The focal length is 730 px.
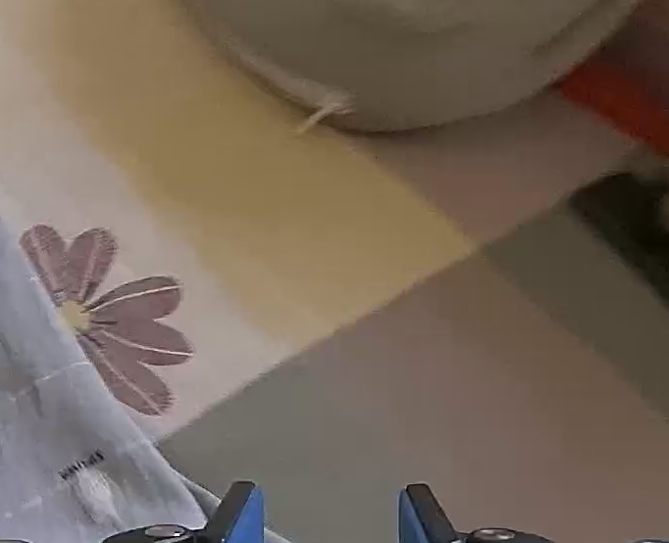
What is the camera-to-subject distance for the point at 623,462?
11.98 inches

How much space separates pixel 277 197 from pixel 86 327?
0.12 m

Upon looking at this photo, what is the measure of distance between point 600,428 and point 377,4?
241 mm

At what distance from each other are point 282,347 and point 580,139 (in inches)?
10.76

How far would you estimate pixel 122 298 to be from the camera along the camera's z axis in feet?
0.98

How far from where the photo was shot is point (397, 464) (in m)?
0.28

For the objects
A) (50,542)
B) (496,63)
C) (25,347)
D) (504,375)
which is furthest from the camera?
(496,63)

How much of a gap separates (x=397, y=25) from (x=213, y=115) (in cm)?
10.9

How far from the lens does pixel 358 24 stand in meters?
0.38

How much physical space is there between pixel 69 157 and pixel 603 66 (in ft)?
1.21

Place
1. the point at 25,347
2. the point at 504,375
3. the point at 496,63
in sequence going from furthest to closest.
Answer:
the point at 496,63
the point at 504,375
the point at 25,347

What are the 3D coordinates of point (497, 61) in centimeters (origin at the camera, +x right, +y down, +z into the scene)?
(9.0, -11.8, 38.9)

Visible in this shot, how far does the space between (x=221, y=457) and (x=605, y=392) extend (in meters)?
0.18

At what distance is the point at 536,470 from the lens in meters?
0.29

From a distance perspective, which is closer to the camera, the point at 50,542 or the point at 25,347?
the point at 50,542

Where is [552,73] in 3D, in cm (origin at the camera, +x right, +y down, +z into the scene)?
(12.9, -12.0, 41.4)

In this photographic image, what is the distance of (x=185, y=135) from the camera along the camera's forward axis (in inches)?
14.71

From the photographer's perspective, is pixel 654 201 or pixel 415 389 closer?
pixel 415 389

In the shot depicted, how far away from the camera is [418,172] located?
39.7 centimetres

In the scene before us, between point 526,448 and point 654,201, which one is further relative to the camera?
point 654,201

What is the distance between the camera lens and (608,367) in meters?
0.34

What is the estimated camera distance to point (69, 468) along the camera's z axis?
246 mm

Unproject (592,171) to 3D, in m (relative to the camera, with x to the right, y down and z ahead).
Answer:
(0.164, -0.066, 0.444)
